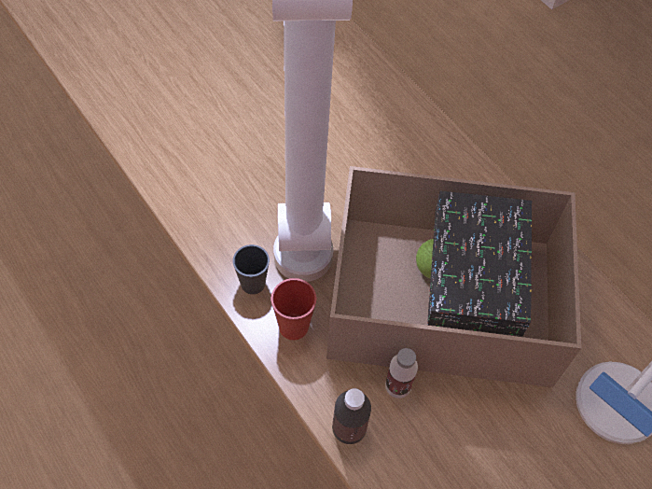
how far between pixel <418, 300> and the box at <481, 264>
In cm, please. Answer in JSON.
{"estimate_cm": 18}
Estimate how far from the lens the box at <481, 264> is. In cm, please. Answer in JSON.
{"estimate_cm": 140}
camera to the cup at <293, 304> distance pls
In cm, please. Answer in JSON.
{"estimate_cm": 150}
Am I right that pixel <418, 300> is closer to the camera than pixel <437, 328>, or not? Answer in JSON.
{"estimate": false}
